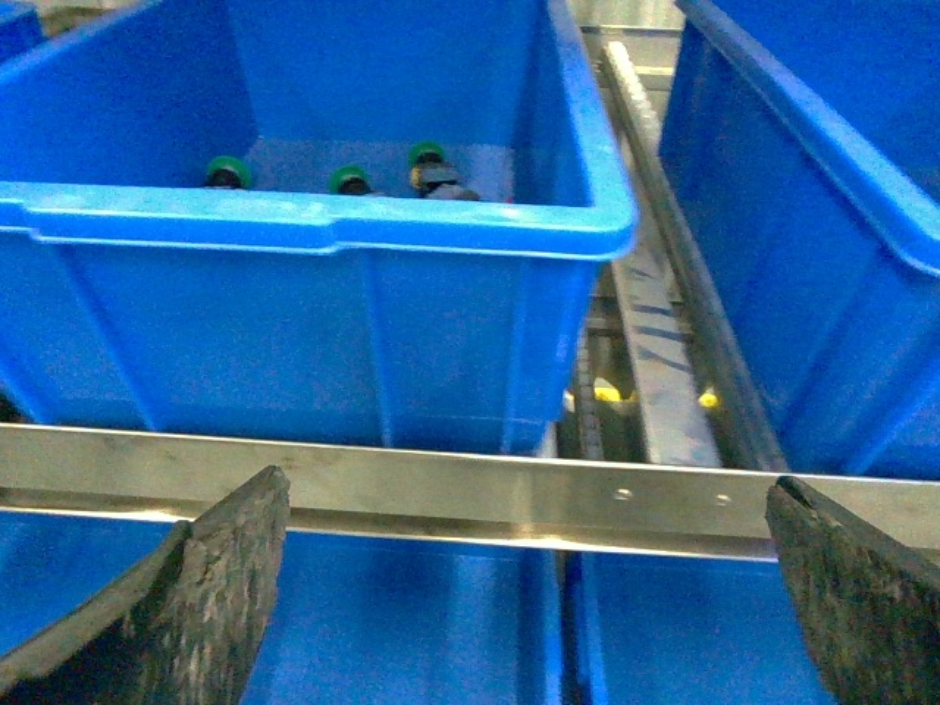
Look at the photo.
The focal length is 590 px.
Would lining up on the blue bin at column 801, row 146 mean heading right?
Yes

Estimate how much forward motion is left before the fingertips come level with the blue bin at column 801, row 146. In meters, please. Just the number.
0.257

